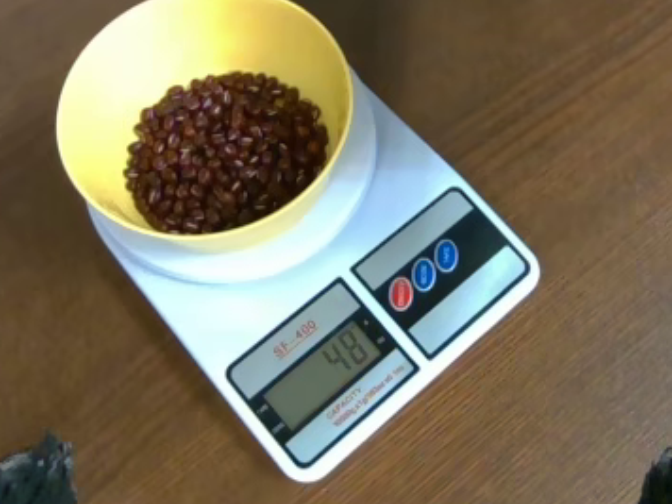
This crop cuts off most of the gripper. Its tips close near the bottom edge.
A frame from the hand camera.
Input: Relative distance to fingertips: is the white scale at [323, 318] or the pale yellow bowl at [216, 29] closer? Reply in plain English.
Output: The closer one is the white scale.
